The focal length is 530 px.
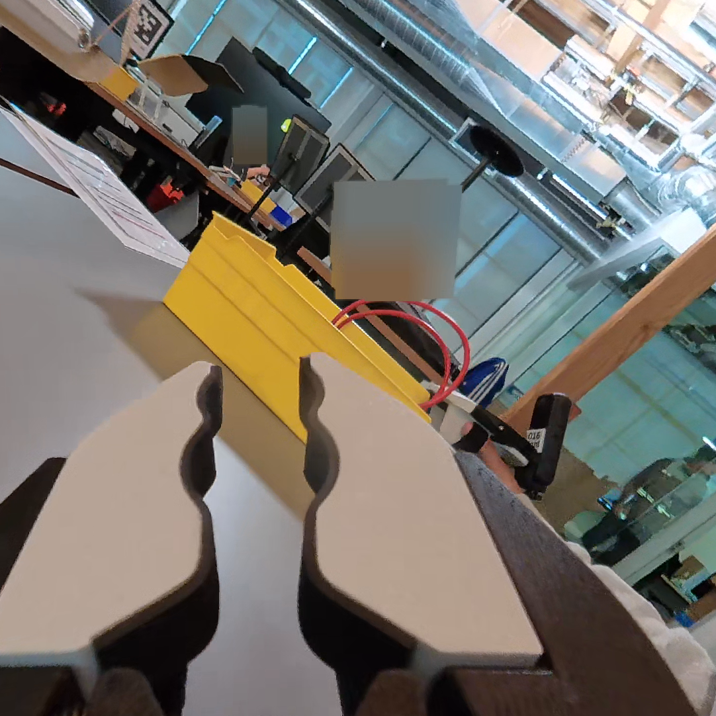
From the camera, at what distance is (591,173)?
5.372 meters

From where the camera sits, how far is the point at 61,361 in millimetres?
288

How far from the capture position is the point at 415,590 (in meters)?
0.070

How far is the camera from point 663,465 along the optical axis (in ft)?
17.375

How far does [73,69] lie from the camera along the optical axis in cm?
36.2

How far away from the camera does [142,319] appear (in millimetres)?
445

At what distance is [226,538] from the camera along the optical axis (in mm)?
279

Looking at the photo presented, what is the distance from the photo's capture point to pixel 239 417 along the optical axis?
43.3 centimetres

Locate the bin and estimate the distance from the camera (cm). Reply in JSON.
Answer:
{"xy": [265, 309], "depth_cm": 50.1}
